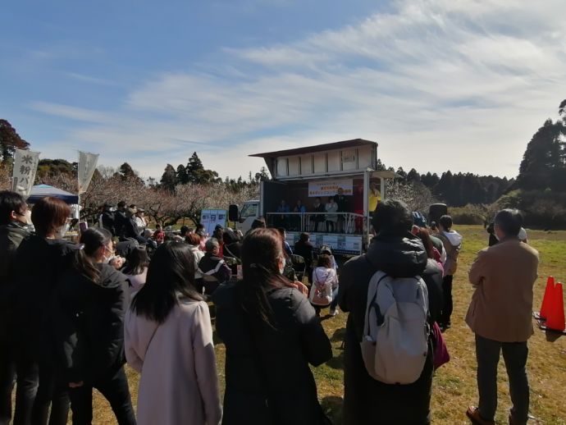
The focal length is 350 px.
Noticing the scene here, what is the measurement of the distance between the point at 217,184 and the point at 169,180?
25.8 feet

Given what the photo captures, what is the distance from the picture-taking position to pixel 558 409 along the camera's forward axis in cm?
358

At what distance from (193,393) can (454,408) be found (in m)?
2.90

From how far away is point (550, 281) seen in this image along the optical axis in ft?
20.0

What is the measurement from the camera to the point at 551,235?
92.1ft

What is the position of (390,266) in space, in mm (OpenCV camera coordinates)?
(585, 291, 1922)

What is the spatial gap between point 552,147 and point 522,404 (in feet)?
176

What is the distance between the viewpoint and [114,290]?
7.74 ft

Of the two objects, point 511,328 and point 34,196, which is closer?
point 511,328

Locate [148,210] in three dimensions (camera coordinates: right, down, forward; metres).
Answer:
(-11.41, -0.17, 30.16)

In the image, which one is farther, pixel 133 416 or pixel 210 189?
pixel 210 189

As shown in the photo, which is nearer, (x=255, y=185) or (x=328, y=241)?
(x=328, y=241)

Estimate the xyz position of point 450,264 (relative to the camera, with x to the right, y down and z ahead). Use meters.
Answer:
(2.53, 0.79, 5.35)

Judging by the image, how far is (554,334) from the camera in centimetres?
564

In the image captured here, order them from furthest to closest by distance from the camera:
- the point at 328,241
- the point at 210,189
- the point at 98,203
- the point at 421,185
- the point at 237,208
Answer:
the point at 421,185 > the point at 210,189 > the point at 98,203 > the point at 237,208 > the point at 328,241

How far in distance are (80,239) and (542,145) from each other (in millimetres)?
55895

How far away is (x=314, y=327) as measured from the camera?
5.87ft

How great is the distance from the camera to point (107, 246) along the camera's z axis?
2584 mm

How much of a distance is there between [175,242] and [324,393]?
105 inches

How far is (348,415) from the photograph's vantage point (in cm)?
218

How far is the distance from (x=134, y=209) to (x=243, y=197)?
1194 inches

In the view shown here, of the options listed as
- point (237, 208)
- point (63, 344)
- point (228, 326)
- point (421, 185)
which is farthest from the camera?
point (421, 185)

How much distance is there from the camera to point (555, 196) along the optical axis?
38625 millimetres
